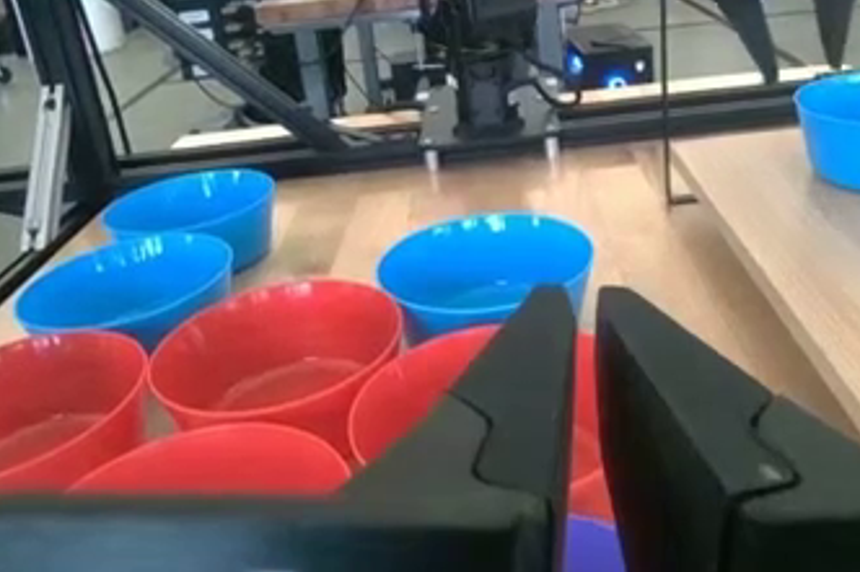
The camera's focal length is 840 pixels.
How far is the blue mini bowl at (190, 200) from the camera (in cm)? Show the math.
True size ≈ 11.6 cm
Edges: (107, 211), (270, 222)
Size in the image = √((270 - 107)² + (222 - 211)²) = 163 px
Distance = focal length × true size / size in the image = 840 × 11.6 / 163 = 59.8 cm
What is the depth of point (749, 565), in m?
0.059
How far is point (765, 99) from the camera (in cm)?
72.5
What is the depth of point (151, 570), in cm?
3.5
